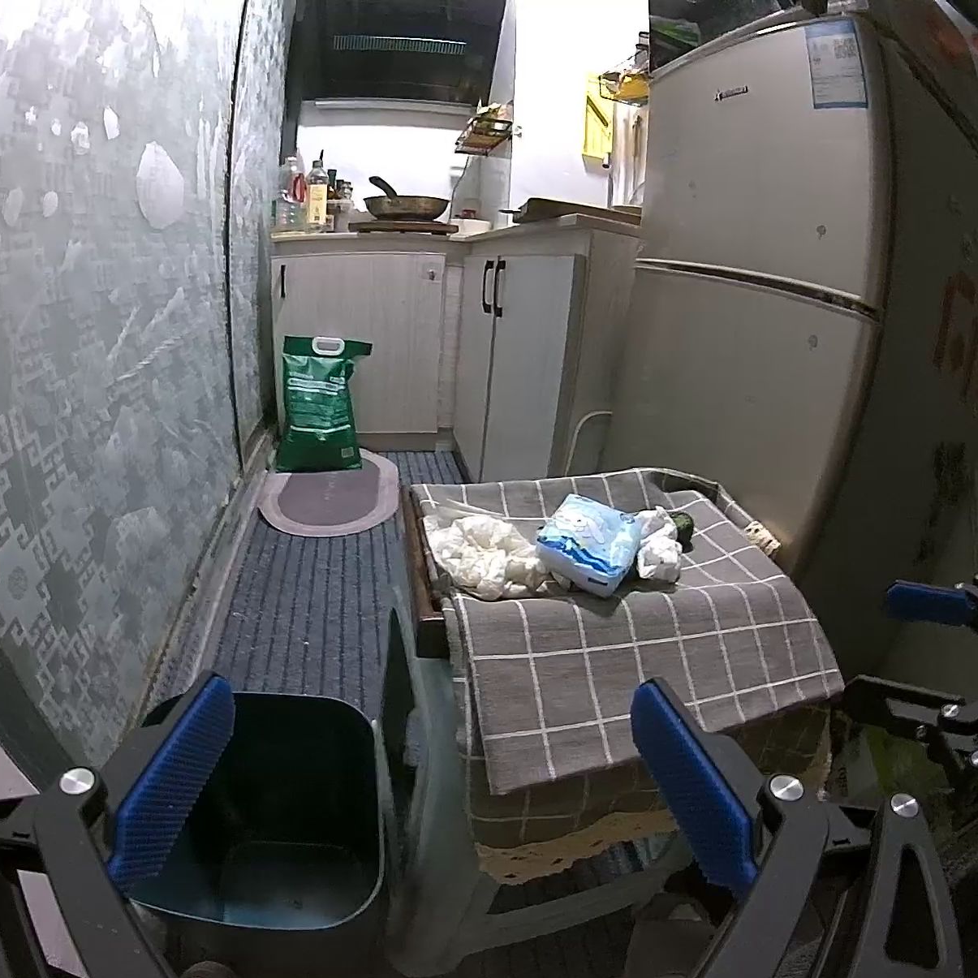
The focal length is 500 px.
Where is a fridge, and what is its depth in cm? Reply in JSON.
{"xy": [813, 335], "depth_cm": 30.1}
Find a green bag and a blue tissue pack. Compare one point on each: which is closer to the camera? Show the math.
Green bag: at (317, 437), depth: about 146.7 cm
Blue tissue pack: at (588, 544), depth: about 29.0 cm
Compare the depths: 29.0 < 146.7
Answer: blue tissue pack
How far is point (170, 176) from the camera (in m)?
0.544
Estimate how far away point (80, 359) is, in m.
0.418
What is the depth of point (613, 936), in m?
0.434
